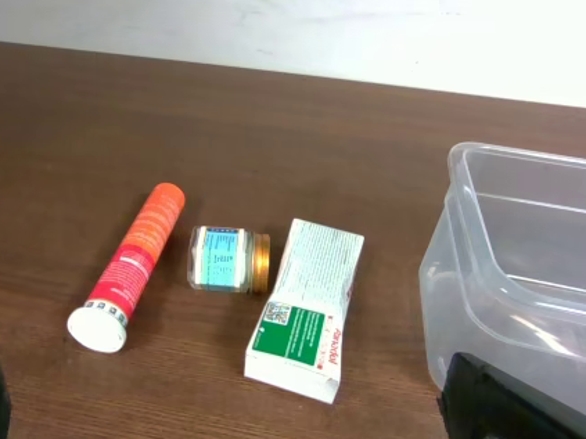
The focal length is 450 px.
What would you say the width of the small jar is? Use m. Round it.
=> 0.05
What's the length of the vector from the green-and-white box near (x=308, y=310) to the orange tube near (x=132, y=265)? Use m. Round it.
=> 0.11
